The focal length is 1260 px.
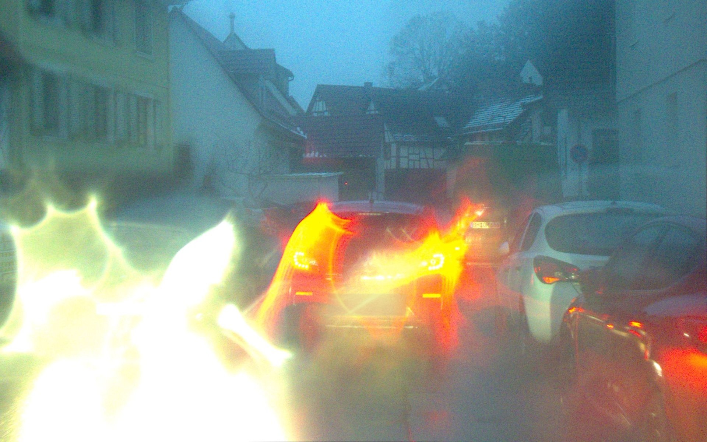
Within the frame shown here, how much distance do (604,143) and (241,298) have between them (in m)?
26.2

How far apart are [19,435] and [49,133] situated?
23.1 m

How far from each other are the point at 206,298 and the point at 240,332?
0.57 metres

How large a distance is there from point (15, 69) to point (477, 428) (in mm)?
21797

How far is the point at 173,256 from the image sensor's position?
13.1 meters

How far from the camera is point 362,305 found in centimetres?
1159

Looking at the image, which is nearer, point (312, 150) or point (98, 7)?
point (98, 7)

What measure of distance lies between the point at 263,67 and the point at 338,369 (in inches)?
1854

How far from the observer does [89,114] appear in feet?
106

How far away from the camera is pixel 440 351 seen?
11605 millimetres

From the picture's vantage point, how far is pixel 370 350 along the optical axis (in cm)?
1157

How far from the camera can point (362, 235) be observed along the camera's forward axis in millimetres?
11640

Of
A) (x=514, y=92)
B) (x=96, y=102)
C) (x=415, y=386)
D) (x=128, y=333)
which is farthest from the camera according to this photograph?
(x=514, y=92)

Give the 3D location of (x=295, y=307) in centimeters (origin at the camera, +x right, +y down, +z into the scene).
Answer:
(-52, 83, 1169)

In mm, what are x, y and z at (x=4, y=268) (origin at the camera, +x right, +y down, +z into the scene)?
(-4520, 669, 16452)

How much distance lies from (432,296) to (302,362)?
1.36 m

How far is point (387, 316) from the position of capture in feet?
37.8

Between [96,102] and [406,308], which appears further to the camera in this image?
[96,102]

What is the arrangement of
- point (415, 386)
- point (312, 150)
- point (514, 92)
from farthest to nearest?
point (312, 150), point (514, 92), point (415, 386)

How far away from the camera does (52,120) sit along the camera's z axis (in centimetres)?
3030

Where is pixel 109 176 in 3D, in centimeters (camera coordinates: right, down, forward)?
(-641, -106, 3354)

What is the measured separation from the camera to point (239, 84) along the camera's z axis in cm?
5615

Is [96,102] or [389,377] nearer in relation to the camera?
[389,377]
